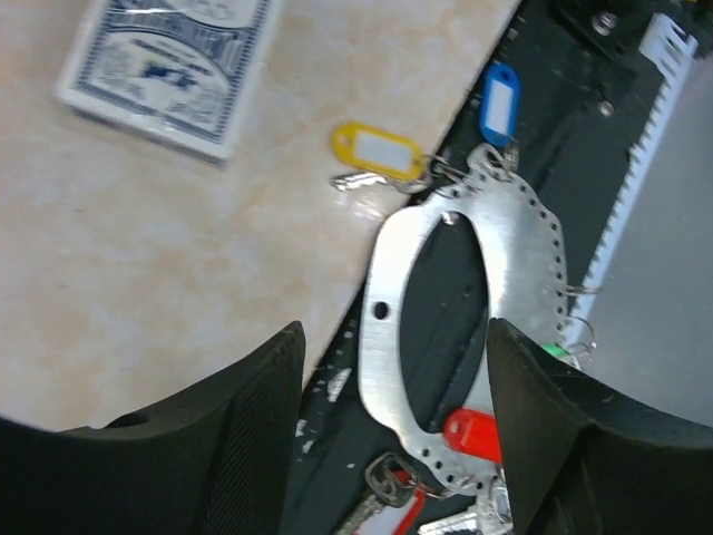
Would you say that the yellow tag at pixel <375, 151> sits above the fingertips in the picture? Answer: yes
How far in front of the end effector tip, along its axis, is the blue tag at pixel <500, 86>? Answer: 17.4 cm
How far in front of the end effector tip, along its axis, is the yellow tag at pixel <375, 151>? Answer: 12.2 cm
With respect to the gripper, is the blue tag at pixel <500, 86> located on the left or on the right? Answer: right
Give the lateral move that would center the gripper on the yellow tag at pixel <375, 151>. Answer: left by 1.2 cm
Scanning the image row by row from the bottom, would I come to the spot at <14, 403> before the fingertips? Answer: yes
